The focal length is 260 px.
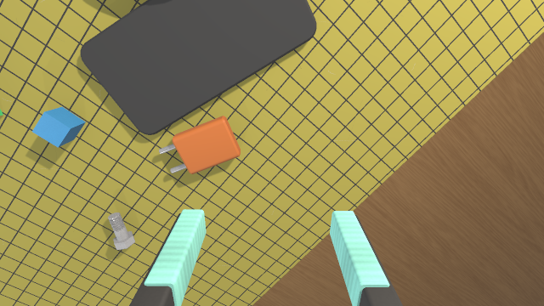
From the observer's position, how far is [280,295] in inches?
50.79

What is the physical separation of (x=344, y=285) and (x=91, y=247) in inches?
51.61

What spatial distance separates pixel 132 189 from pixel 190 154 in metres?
0.072

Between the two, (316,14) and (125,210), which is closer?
(316,14)

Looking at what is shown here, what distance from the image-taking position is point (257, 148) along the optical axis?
0.748 feet

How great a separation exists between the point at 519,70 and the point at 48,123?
4.521ft

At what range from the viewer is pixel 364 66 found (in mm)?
210

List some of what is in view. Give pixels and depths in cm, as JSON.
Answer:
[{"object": "phone", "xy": [190, 53], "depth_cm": 18.9}, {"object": "bolt", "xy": [121, 232], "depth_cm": 23.3}, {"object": "block", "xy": [59, 127], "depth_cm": 18.9}, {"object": "charger", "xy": [205, 145], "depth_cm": 20.7}]

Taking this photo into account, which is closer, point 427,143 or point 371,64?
point 371,64

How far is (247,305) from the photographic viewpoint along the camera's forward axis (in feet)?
0.967

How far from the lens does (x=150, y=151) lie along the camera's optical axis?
8.71 inches

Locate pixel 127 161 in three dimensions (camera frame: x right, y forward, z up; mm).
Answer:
(-124, 223, -8)

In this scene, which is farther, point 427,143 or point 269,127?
point 427,143

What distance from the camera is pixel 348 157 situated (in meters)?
0.238

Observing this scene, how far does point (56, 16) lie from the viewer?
0.181 metres

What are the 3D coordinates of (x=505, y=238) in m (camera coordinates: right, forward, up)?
(1.146, 1.276, -0.420)

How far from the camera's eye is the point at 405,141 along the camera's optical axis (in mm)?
237

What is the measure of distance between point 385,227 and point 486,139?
1.808 ft
